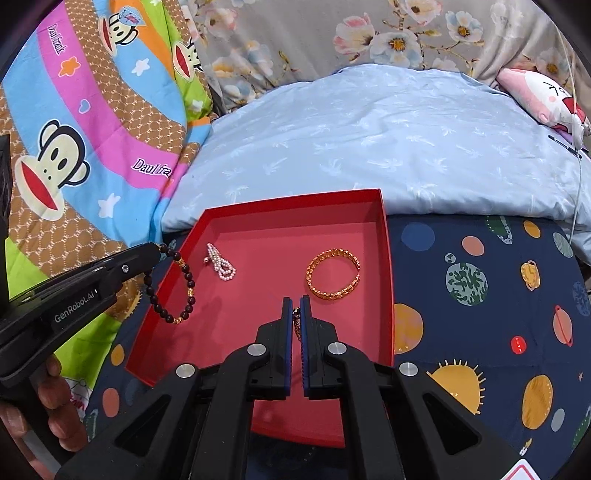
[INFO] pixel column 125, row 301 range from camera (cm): 30.1
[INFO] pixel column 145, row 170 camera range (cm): 42.2
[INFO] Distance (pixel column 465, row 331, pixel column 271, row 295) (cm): 20.1
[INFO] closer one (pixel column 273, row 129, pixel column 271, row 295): pixel column 271, row 295
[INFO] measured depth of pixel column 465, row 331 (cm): 15.5
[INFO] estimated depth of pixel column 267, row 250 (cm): 28.9
